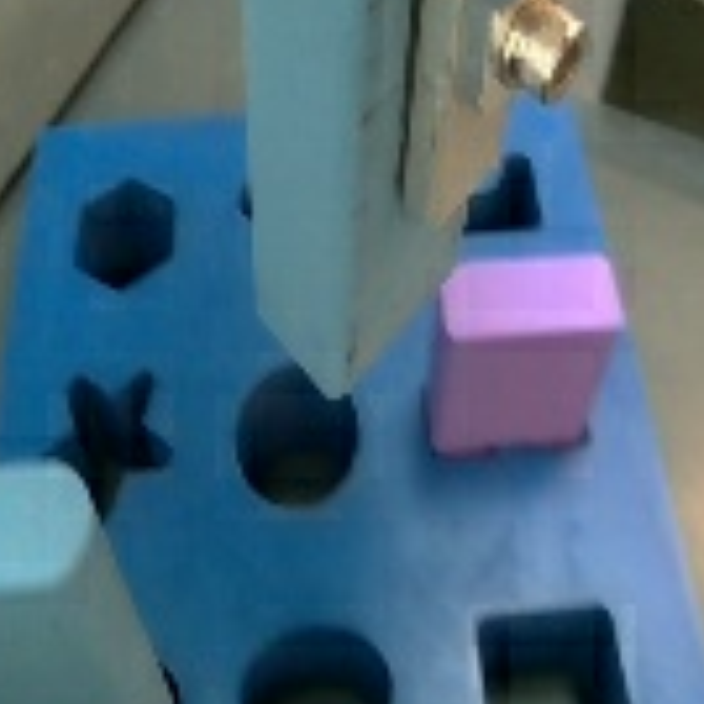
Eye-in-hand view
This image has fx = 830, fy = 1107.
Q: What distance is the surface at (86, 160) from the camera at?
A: 33.5 cm
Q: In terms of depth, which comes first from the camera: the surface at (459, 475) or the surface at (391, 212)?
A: The surface at (391, 212)
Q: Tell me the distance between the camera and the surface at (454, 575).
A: 26.3 cm
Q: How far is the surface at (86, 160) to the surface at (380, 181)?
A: 22.9 cm
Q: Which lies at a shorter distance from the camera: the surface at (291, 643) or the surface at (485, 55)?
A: The surface at (485, 55)
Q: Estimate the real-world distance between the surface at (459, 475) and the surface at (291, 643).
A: 6.8 cm
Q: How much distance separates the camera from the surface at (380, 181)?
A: 14.1 cm
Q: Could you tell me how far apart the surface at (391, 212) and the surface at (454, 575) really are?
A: 13.6 cm
